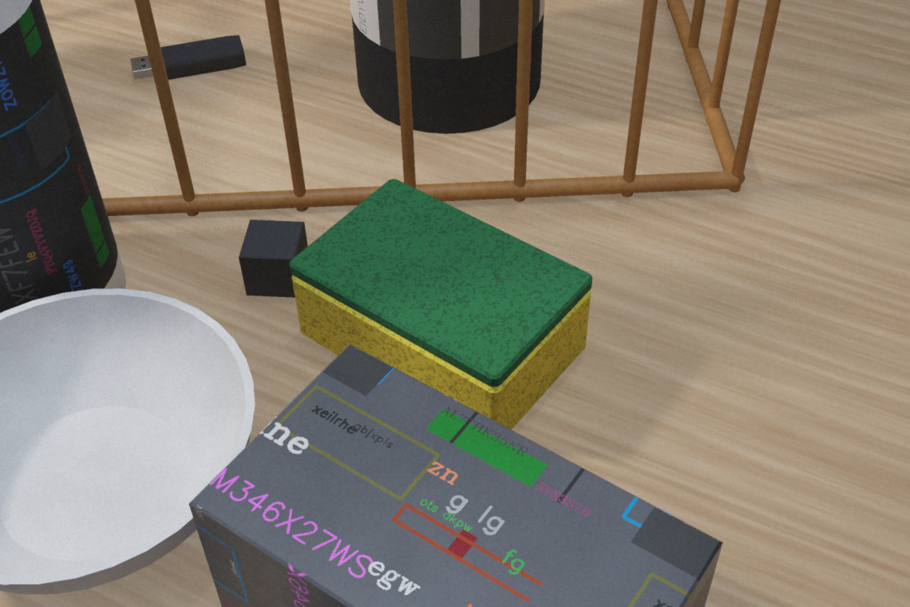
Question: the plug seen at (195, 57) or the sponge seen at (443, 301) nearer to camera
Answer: sponge

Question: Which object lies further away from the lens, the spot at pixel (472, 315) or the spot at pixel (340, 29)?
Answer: spot at pixel (340, 29)

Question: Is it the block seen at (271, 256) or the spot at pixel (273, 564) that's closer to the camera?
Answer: spot at pixel (273, 564)

